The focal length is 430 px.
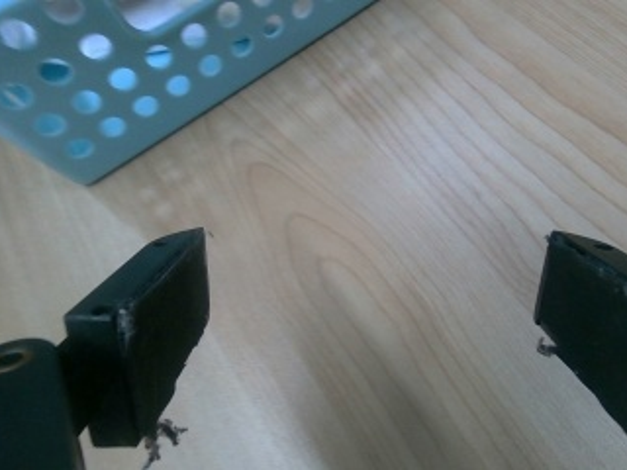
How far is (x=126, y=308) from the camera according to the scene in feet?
0.215

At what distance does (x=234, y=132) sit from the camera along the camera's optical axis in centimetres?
18.4

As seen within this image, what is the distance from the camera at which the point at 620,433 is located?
0.120 meters

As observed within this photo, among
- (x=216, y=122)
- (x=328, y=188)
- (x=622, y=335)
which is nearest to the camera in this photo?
(x=622, y=335)

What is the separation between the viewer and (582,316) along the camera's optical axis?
3.10 inches

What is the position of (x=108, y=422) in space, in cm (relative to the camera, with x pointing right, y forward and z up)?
(-3.2, 6.8, -3.0)

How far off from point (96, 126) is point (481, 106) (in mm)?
148

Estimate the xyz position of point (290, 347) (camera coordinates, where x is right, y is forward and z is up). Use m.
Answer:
(-0.008, 0.146, -0.038)

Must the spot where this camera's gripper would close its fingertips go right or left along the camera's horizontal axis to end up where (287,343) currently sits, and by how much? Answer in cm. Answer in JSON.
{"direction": "left", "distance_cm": 2.2}

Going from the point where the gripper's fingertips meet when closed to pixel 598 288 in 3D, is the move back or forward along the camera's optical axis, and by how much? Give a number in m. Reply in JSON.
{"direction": "back", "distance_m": 0.038}

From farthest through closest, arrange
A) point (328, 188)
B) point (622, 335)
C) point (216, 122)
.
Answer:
point (216, 122), point (328, 188), point (622, 335)

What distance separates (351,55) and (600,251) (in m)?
0.142

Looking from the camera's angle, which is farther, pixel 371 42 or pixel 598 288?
pixel 371 42

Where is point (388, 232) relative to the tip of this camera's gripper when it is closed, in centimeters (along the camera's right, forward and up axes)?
(1.4, 4.3, 0.8)

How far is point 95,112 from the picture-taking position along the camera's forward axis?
0.156 metres

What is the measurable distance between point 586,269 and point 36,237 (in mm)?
196

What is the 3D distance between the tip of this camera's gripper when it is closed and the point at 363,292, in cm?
3.9

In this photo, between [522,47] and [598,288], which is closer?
[598,288]

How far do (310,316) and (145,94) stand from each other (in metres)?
0.103

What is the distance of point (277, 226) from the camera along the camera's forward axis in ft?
0.536

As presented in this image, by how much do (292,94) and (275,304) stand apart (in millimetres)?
92

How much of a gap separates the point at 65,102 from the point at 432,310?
0.141 m

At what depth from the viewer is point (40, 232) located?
0.182m

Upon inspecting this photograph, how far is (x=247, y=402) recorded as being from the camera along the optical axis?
141mm

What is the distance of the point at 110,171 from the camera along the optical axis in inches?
7.33

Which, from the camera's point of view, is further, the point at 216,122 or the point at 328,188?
the point at 216,122

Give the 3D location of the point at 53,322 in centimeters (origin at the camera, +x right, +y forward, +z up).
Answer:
(-9.8, 16.5, -3.3)
